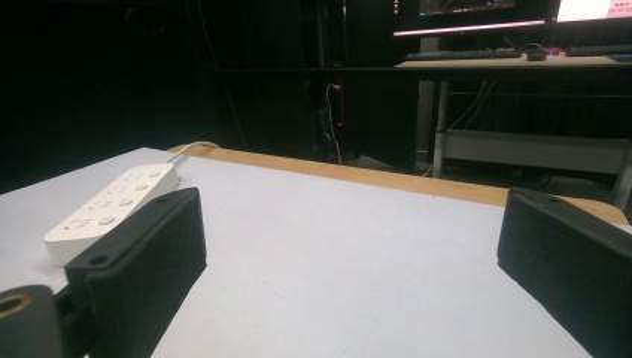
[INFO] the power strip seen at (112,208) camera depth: 378 mm
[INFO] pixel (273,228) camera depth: 374 mm
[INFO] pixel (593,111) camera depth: 1614 mm
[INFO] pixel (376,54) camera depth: 2009 mm
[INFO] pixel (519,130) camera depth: 1852 mm
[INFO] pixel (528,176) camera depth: 1952 mm
